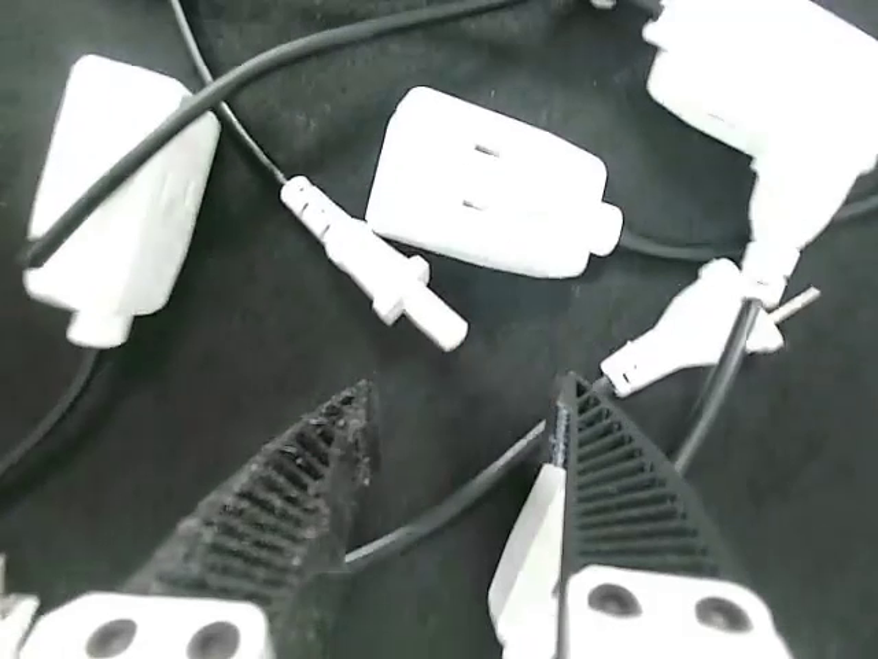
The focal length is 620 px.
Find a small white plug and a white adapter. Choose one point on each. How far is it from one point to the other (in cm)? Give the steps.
Small white plug: pixel (394, 280), depth: about 13.7 cm
White adapter: pixel (473, 186), depth: about 13.3 cm
Offset in the image plane: about 2.6 cm
Depth offset = 13.7 - 13.3 = 0.4 cm
Distance = sqrt(offset in the image plane^2 + depth offset^2) = sqrt(2.6^2 + 0.4^2) = 2.6 cm
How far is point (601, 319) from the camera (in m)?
0.158
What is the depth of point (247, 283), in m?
0.153
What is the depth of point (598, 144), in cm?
15.7
